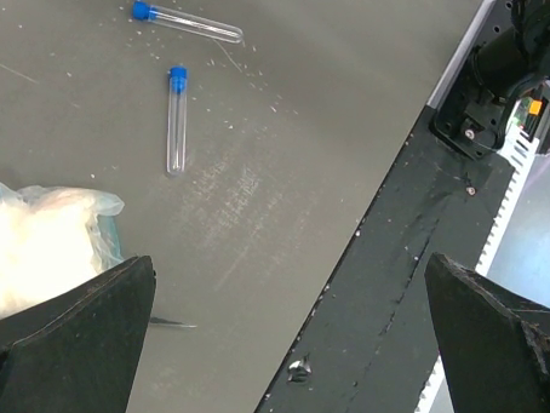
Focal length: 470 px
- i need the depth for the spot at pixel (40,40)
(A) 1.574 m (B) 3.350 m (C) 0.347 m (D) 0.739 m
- (C)
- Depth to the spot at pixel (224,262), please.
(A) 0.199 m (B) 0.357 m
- (B)
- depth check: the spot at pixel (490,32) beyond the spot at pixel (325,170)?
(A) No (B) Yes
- (B)
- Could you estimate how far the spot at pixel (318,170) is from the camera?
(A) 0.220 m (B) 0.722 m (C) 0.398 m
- (C)
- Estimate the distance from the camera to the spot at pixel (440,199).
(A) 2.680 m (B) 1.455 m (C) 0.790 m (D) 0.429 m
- (D)
